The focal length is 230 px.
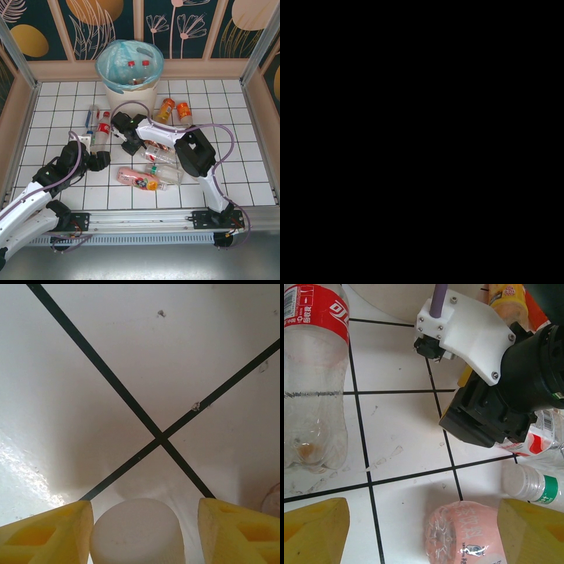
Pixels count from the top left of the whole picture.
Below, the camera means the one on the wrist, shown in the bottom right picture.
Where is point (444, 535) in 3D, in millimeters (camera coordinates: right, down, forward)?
(17, 96, 197)

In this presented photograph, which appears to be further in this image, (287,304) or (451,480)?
(451,480)

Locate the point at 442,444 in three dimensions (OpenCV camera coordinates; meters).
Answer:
(0.023, 0.024, 0.278)

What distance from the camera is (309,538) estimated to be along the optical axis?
6.3 centimetres

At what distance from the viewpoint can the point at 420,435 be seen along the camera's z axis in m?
0.27

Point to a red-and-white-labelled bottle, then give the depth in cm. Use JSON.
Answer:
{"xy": [537, 439], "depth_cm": 26.3}

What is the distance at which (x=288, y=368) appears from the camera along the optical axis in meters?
0.19

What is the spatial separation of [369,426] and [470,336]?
13.9cm

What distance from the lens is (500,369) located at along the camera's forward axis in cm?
17.7

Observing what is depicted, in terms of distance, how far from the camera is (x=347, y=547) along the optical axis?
0.666 feet

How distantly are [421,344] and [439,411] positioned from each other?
0.12 metres

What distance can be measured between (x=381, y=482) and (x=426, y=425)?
8.5 cm

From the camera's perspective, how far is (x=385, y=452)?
246 mm

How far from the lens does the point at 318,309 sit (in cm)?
19.9

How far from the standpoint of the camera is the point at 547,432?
10.53 inches

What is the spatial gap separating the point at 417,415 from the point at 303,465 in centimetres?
14.2

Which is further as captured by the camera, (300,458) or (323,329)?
(323,329)
